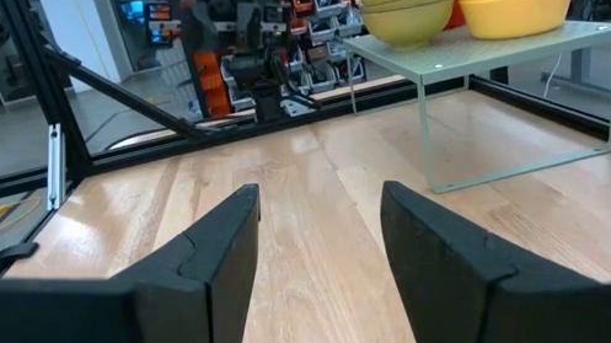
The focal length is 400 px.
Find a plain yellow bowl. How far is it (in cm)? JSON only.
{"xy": [406, 27], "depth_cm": 47.8}
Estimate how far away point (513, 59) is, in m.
0.391
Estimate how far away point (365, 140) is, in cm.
60.9
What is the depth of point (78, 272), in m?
0.440
